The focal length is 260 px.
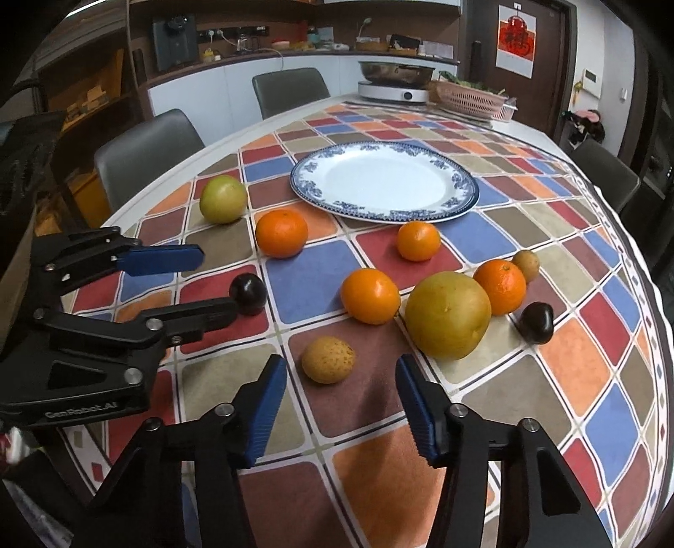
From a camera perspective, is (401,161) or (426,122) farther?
(426,122)

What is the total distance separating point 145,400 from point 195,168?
1.391ft

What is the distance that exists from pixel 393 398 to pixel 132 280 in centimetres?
24.8

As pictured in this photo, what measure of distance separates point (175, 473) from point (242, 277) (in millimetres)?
124

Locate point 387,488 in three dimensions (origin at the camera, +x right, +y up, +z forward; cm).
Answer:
(2.3, -9.6, 9.8)

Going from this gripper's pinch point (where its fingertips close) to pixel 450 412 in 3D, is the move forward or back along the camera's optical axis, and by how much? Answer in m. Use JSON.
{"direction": "back", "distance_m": 0.055}

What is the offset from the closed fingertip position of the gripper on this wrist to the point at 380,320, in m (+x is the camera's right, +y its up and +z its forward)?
(0.022, 0.020, 0.018)

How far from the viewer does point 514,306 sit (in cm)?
14.2

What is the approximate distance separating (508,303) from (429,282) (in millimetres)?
61

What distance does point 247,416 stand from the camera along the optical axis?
0.246ft

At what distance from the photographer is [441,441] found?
0.066 m

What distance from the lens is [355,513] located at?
90 mm

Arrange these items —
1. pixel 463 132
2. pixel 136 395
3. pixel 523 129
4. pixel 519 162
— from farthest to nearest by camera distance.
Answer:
pixel 523 129 > pixel 463 132 > pixel 519 162 > pixel 136 395

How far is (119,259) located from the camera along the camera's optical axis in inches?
4.35

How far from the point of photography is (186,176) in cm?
34.1

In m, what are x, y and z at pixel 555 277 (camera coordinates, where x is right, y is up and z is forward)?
(0.201, 0.013, 0.182)

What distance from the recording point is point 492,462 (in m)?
0.098

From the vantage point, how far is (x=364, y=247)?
20.6cm

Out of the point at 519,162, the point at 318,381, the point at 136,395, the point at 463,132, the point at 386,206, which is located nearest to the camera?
the point at 136,395

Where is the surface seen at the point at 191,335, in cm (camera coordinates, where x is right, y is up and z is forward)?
(-6.8, -2.0, 10.4)

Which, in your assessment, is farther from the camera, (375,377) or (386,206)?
(386,206)

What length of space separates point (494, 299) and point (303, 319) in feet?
0.403

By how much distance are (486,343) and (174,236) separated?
0.980ft

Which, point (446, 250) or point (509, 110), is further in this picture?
point (509, 110)

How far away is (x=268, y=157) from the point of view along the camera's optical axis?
0.349 meters

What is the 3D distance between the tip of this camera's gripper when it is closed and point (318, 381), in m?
0.017

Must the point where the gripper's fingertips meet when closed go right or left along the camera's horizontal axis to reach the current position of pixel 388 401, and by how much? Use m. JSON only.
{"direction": "right", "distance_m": 0.024}
